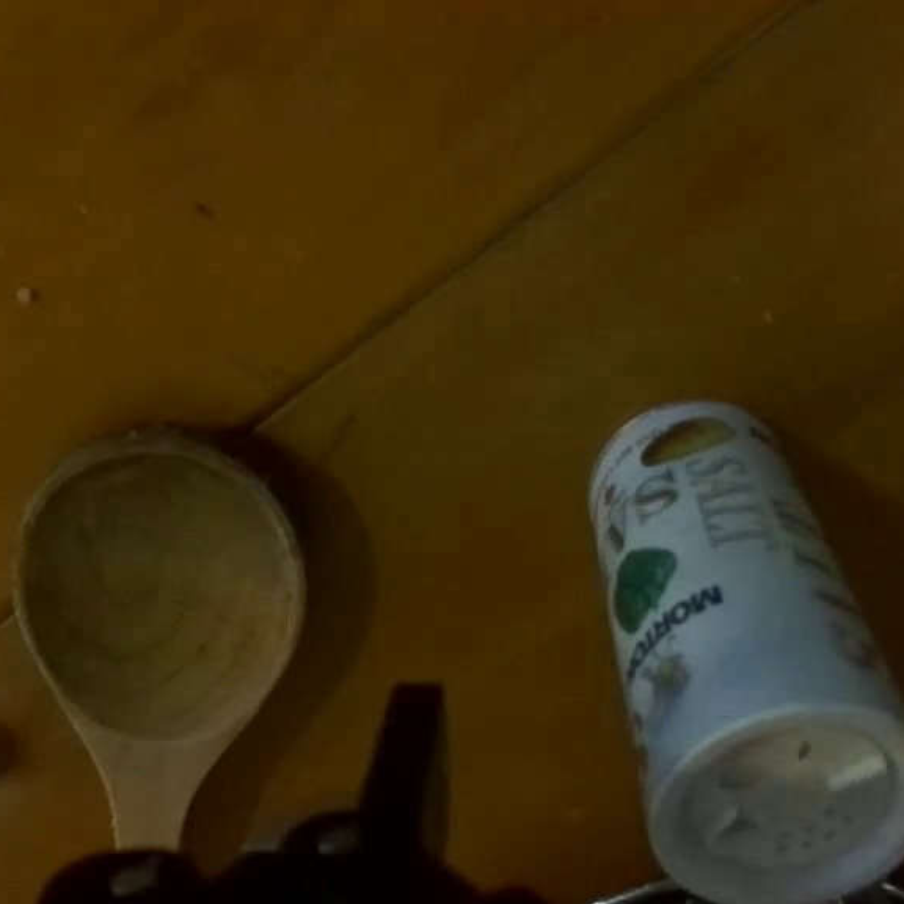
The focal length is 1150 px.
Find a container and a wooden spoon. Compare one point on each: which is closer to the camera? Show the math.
Container: at (790, 779), depth ≈ 16.2 cm
Wooden spoon: at (162, 570), depth ≈ 23.7 cm
Depths: 16.2 < 23.7
Closer to the camera: container
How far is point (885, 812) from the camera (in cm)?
16.5
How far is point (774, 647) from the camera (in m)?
0.164
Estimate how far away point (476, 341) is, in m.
0.217
